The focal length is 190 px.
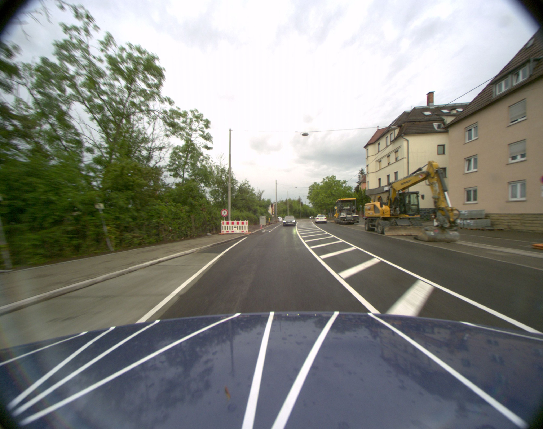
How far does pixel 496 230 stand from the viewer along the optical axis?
564 inches

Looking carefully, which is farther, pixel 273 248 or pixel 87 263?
pixel 273 248

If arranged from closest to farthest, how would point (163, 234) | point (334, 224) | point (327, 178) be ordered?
point (163, 234) < point (334, 224) < point (327, 178)

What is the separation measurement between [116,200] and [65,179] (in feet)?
5.03

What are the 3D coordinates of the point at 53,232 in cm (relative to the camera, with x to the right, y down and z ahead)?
(-707, 50, 615)

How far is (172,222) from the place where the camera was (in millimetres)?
10650

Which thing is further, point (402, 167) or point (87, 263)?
point (402, 167)

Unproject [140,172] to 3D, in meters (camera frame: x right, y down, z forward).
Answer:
(-6.22, -2.07, 9.00)

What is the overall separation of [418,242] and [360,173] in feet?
248

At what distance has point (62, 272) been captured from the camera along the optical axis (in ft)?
17.9

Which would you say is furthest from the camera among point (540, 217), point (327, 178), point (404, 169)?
point (327, 178)

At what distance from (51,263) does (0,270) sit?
5.35 feet

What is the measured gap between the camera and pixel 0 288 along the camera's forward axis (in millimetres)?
4335

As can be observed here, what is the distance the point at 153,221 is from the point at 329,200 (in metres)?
51.6

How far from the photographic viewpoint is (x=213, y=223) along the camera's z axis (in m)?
14.6

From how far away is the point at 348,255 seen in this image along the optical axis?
26.6ft

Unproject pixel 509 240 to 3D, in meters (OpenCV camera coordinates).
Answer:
(14.13, 1.40, 11.38)

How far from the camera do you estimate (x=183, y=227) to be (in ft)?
37.3

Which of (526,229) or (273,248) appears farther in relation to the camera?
(526,229)

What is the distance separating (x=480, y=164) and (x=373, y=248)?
50.2ft

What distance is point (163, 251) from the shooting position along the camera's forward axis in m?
8.46

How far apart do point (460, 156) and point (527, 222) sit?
790cm

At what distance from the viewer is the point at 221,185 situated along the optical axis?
23.6 m
